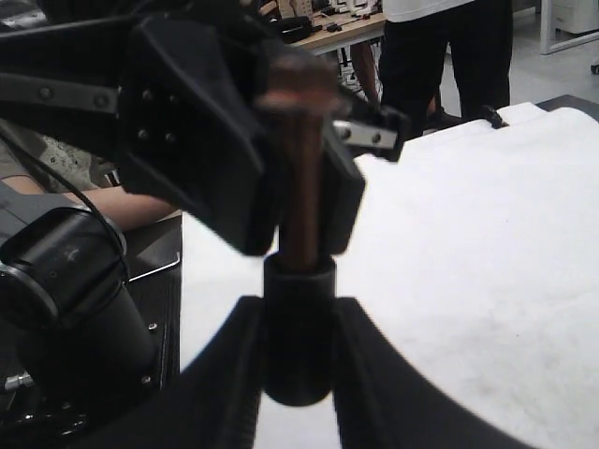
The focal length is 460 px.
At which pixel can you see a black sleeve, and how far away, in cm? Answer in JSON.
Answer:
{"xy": [298, 323], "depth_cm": 10.5}

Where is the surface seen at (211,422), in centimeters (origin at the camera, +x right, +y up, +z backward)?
(-1.3, -3.1, -6.5)

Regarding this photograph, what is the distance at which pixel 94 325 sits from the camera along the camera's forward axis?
14.87 inches

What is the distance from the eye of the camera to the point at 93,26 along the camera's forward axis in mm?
146

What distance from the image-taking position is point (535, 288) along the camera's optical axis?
419 mm

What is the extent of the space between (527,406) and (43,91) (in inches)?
13.78

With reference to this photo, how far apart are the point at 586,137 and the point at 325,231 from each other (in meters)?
0.65

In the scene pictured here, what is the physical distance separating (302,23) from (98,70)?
1684 millimetres

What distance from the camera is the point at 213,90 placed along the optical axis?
0.12 metres

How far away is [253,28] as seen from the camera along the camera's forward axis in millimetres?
173

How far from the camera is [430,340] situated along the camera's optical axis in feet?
1.30

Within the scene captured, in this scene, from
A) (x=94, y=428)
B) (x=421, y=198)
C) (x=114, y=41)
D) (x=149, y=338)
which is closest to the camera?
(x=114, y=41)

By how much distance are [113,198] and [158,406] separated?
0.68 m

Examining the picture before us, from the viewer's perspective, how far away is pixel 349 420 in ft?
0.31

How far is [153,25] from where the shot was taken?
14.0 centimetres

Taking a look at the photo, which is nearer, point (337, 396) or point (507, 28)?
point (337, 396)

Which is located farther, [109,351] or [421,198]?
[421,198]

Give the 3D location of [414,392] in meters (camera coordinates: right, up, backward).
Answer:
(0.019, -0.031, -0.076)
